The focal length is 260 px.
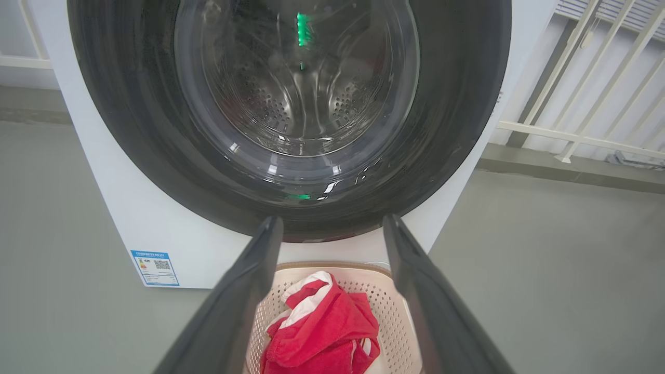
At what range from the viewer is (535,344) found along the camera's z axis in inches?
21.54

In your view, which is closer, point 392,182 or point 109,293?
point 392,182

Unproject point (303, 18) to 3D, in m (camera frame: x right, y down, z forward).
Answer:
(-0.036, -0.195, 0.297)

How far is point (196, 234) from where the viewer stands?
442mm

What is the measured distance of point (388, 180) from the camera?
37.2cm

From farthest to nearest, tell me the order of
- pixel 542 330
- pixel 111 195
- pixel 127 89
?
pixel 542 330 > pixel 111 195 > pixel 127 89

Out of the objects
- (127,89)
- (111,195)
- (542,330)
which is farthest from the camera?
(542,330)

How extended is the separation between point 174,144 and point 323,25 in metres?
0.242

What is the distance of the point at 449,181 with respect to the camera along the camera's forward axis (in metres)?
0.423

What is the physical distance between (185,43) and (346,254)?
43.0 cm

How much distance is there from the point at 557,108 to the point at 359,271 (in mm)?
1499

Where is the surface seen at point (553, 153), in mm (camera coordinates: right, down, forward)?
(1291, -160, 1430)

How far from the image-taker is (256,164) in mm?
395

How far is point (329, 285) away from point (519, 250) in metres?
0.741

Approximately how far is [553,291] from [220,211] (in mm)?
893

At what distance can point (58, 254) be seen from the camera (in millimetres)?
563

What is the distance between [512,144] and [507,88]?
1381 millimetres

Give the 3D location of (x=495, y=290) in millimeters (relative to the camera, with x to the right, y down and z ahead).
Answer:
(439, 295, 665)

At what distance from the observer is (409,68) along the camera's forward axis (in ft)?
1.017

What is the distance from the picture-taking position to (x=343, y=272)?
0.503m

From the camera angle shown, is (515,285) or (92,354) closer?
(92,354)

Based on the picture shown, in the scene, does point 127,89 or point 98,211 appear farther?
point 98,211

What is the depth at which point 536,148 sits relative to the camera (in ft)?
4.738
